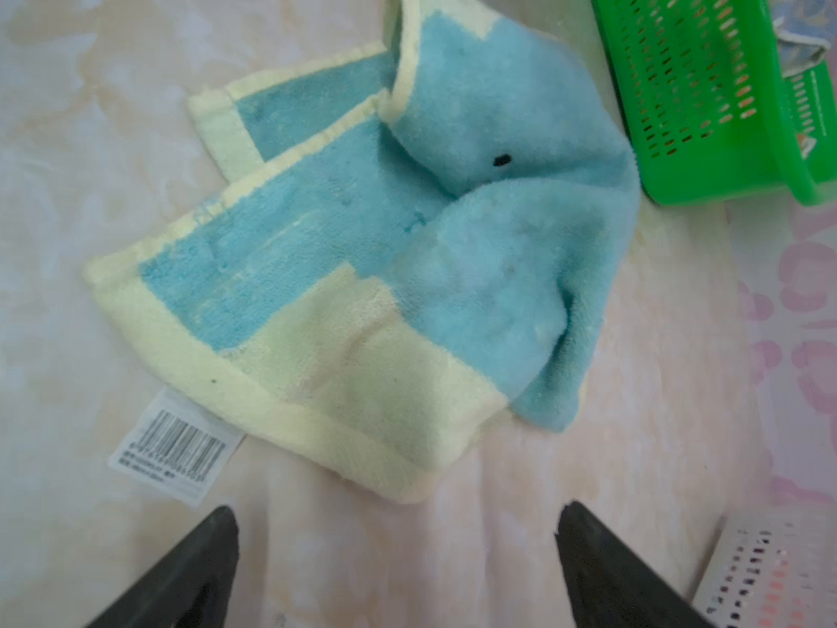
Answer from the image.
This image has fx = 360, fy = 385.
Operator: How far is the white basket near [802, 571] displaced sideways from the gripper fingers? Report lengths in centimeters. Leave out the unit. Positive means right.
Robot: 26.9
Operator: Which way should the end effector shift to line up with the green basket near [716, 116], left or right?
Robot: right
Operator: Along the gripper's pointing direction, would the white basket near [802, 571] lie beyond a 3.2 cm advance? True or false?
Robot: true
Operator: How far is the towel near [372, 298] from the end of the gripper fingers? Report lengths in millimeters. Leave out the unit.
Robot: 72
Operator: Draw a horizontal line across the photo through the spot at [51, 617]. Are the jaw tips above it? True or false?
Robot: true
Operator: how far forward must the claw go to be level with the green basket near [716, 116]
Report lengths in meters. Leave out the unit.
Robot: 0.226
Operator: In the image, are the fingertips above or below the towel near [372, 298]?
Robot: below
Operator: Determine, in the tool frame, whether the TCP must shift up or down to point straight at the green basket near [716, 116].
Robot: up
